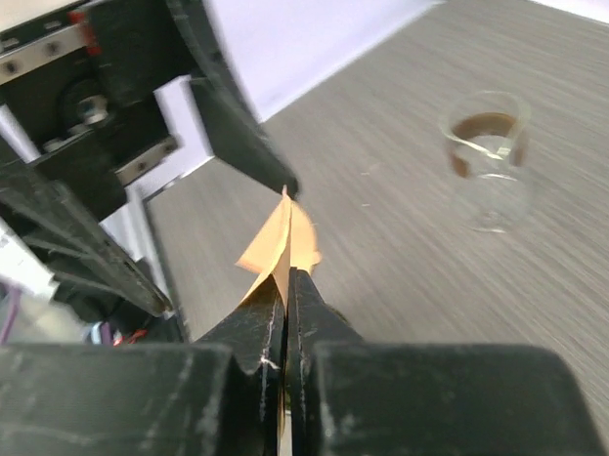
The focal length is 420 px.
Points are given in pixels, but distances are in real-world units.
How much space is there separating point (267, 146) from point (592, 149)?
0.438 m

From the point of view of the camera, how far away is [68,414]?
30mm

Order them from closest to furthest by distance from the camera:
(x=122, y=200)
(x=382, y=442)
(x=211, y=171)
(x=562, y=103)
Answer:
(x=382, y=442) < (x=122, y=200) < (x=562, y=103) < (x=211, y=171)

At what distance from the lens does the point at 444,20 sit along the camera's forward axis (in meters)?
0.732

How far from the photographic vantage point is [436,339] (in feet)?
1.409

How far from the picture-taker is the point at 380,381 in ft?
0.107

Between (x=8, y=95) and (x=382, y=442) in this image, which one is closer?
(x=382, y=442)

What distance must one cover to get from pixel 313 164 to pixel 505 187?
0.273 meters

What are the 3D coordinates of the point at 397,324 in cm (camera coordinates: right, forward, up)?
(9.9, 45.4, -10.4)

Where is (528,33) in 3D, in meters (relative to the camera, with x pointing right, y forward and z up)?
(0.335, 0.634, 0.291)

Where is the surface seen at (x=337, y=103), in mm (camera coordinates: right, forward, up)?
(55, 710, 210)

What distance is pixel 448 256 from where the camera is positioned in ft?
1.567

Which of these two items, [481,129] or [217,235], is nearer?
[481,129]

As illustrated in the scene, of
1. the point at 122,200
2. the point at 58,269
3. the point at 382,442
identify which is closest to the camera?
the point at 382,442

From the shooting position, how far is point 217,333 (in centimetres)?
8.6

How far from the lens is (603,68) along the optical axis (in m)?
0.545

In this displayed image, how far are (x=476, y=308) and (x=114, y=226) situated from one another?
60.8 cm

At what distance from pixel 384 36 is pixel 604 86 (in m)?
0.375

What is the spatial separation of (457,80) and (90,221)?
0.597 m

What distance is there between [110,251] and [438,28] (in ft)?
2.359

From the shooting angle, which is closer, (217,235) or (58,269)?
(58,269)

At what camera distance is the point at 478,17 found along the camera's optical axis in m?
0.701

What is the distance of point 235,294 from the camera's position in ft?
1.838
